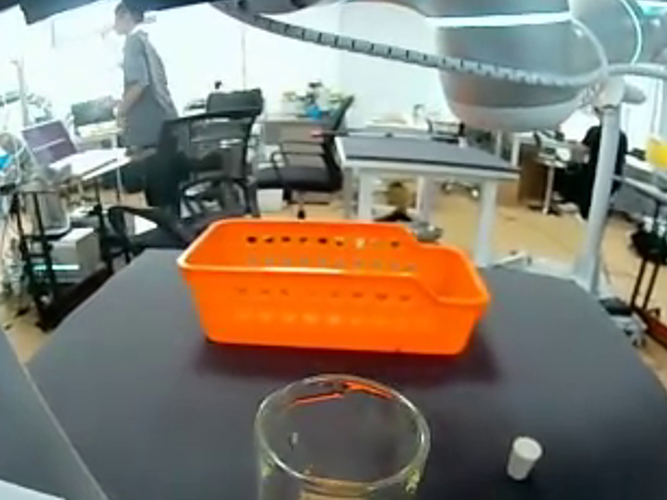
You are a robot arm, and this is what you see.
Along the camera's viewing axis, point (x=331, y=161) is 2.566 meters out.
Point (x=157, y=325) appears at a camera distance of 0.479 meters.
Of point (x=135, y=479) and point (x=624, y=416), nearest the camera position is point (x=135, y=479).
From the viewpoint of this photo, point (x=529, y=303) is 0.565 meters away.
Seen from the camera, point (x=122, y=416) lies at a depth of 0.336 meters.
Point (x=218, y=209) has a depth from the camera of 1.860 meters.
